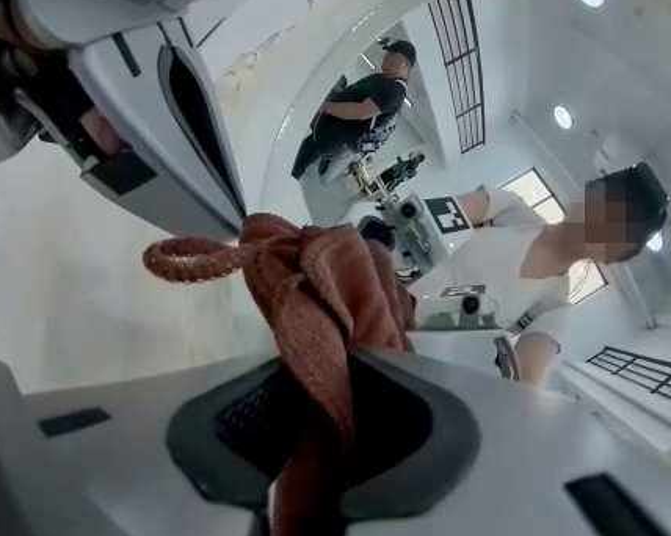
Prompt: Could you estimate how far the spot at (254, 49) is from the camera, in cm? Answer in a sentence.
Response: The spot at (254, 49) is at a depth of 23.5 cm.

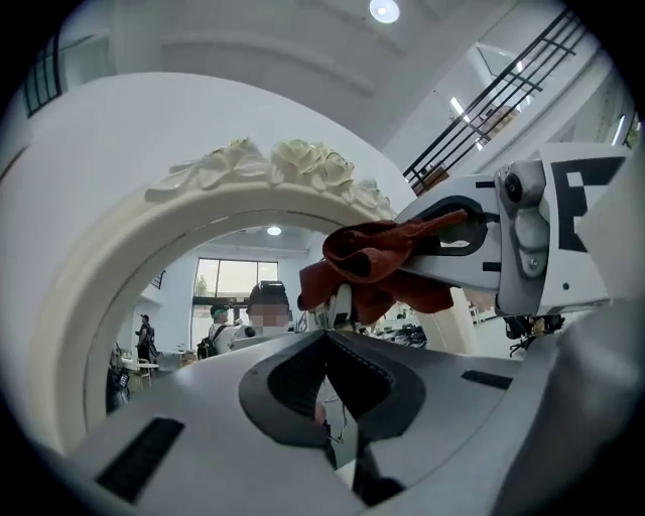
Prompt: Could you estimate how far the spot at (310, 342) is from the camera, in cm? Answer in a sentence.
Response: The spot at (310, 342) is at a depth of 8.9 cm.

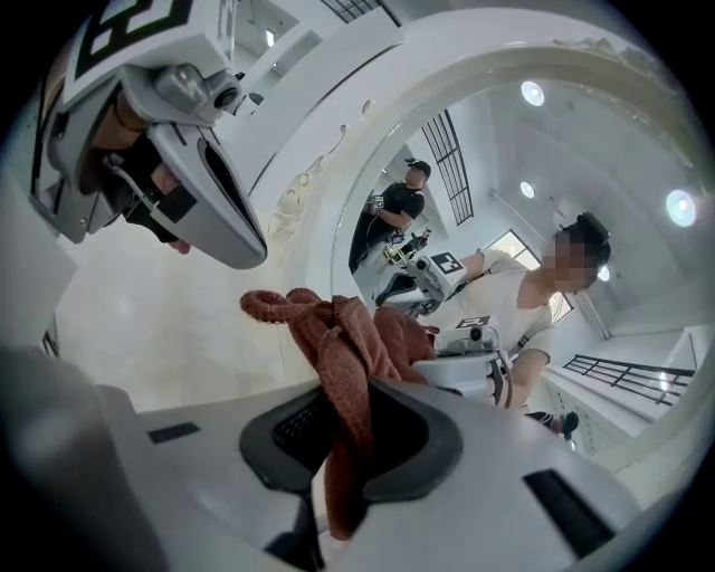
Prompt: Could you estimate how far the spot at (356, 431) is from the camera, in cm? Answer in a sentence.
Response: The spot at (356, 431) is at a depth of 7.3 cm.

